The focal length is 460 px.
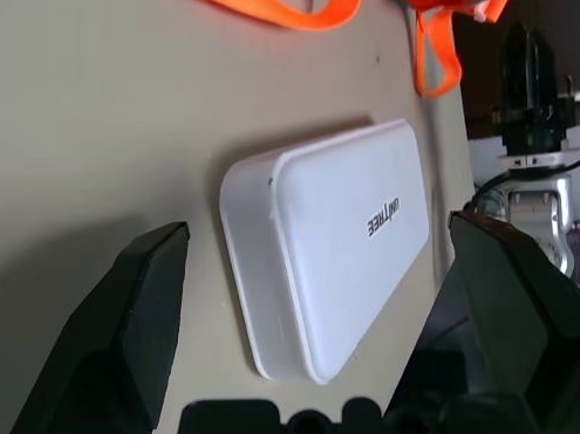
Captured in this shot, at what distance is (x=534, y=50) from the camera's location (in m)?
0.396

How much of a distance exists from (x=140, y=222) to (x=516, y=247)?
0.097 m

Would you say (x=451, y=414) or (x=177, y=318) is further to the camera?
(x=177, y=318)

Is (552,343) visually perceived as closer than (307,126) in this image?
Yes

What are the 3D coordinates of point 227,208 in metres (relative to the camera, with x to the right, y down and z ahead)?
(-0.021, -0.003, 0.160)

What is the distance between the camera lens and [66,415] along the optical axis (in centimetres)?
6.8

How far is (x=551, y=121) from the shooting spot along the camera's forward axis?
1.321 feet

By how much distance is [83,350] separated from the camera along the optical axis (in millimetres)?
75

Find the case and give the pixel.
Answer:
[333, 242]

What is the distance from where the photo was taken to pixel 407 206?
28.0 centimetres

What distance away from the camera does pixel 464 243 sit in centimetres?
11.5

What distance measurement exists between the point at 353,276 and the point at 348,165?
48 mm

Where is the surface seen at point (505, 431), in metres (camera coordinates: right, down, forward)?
(0.028, 0.028, 0.061)

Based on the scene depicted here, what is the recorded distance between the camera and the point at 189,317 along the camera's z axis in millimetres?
149

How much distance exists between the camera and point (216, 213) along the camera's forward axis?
6.44 inches

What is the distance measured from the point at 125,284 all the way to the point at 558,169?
0.420 metres

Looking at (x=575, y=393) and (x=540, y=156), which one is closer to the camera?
(x=575, y=393)

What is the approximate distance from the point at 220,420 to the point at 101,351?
2.5cm
